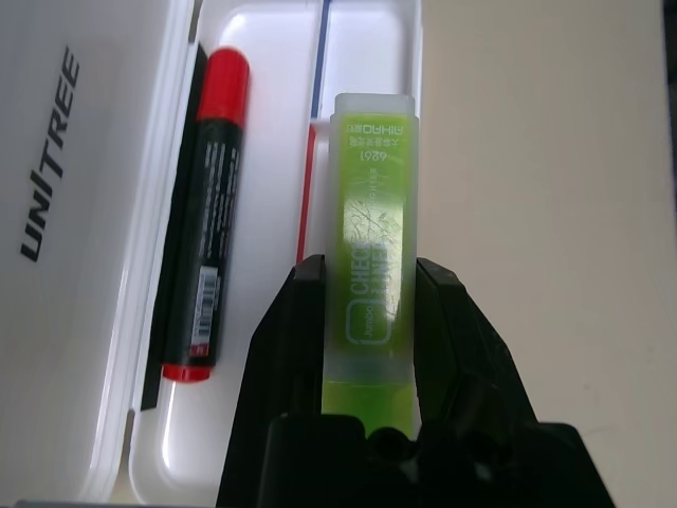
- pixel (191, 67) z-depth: 15.7 centimetres
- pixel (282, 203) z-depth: 15.4 centimetres
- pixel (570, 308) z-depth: 13.7 centimetres
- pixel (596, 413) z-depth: 12.9 centimetres
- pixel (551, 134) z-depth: 15.0 centimetres
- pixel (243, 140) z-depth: 16.1 centimetres
